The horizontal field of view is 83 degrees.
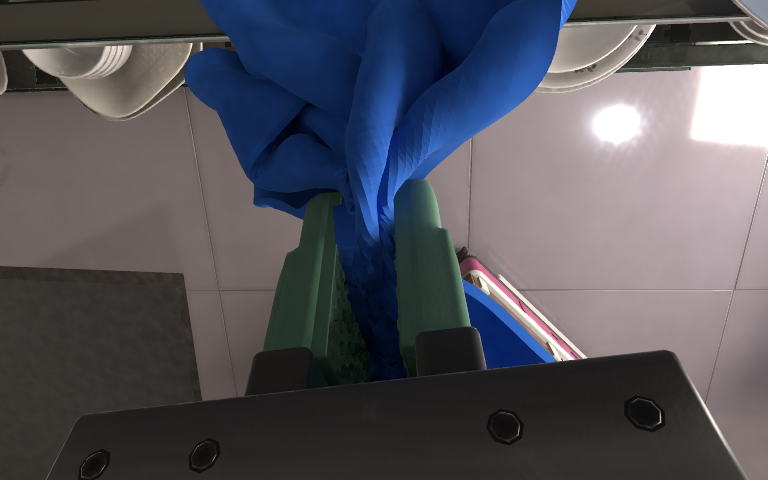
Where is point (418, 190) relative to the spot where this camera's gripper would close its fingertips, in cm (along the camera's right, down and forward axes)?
(1.0, -1.1, -2.0)

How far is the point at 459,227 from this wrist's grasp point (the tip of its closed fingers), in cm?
120.4

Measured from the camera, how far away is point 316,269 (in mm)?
97

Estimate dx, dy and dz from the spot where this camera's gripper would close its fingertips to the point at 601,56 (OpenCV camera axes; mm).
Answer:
(258, -216, 385)

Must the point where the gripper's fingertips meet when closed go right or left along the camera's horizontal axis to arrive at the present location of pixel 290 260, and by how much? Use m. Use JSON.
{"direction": "left", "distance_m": 0.021}

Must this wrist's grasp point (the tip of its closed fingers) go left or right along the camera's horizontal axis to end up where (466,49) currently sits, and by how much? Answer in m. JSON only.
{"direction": "right", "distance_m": 0.023}

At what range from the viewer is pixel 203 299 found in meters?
1.448

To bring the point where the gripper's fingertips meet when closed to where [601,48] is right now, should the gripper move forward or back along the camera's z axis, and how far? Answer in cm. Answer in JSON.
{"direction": "forward", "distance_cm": 39.0}

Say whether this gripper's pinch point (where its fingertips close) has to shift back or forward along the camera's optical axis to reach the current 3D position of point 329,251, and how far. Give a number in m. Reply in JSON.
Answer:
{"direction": "back", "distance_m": 0.029}

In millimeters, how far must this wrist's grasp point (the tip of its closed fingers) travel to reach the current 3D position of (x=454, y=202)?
1181

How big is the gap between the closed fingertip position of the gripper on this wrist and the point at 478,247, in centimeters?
123.3

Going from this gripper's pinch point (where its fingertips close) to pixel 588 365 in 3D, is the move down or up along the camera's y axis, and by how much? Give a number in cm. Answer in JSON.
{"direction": "down", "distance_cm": 1.9}

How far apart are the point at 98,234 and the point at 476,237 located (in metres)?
1.190

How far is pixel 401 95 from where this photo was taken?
10.2 cm

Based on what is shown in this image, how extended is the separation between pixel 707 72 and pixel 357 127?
1399 millimetres

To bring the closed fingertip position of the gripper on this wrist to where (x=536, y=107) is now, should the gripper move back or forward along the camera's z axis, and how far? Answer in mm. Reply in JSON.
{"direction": "forward", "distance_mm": 1057}

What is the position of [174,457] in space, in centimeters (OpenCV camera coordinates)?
(-3.1, 3.2, 6.4)

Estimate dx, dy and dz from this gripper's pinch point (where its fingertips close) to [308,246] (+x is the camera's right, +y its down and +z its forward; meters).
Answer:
(-0.017, 0.003, -0.028)

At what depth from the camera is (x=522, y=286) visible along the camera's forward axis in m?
1.363

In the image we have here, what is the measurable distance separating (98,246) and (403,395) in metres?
1.627
